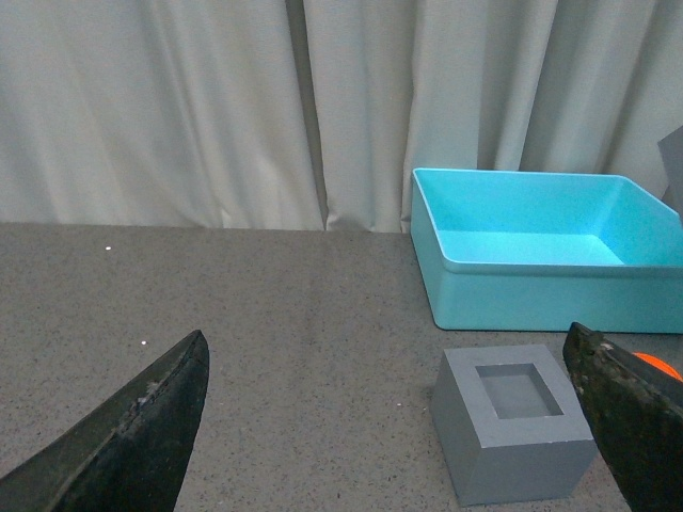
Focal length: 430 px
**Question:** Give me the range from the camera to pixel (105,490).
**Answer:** 6.2 cm

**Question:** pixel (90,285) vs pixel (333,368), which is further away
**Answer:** Pixel (90,285)

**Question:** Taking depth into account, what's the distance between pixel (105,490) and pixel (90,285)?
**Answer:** 55.8 cm

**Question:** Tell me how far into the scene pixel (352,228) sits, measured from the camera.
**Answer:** 66.1 cm

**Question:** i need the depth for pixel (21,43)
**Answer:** 52.6 cm

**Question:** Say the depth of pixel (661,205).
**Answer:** 55.9 cm

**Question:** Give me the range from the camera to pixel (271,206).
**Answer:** 65.5 cm

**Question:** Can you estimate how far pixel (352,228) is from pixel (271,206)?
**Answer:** 12.9 cm

